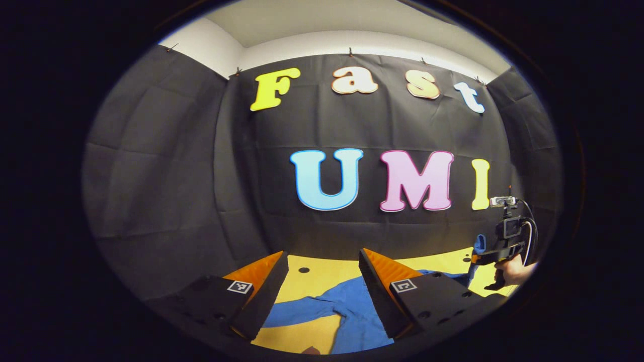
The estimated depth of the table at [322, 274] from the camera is 60 centimetres.
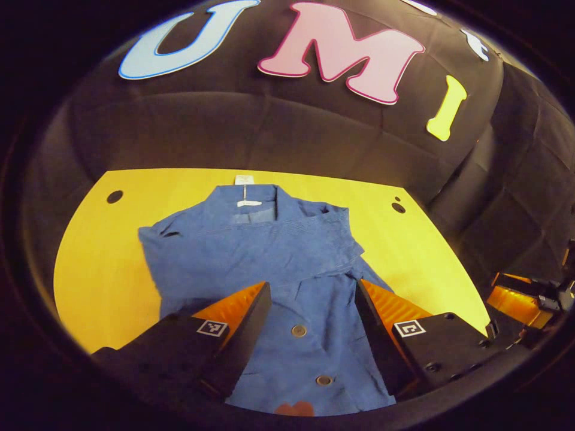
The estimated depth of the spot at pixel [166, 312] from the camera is 20 centimetres.
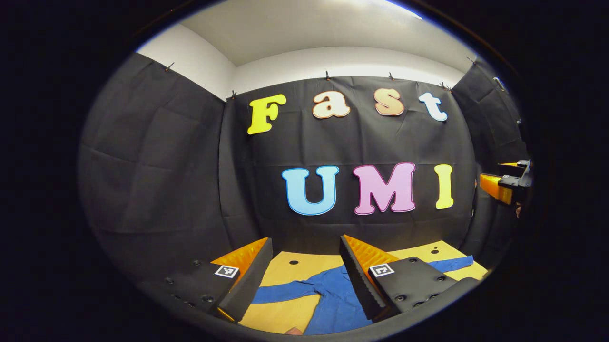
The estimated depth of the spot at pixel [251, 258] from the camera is 10 centimetres.
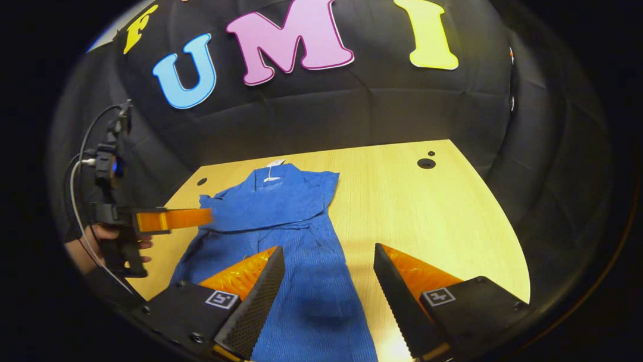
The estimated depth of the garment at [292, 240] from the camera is 37 centimetres.
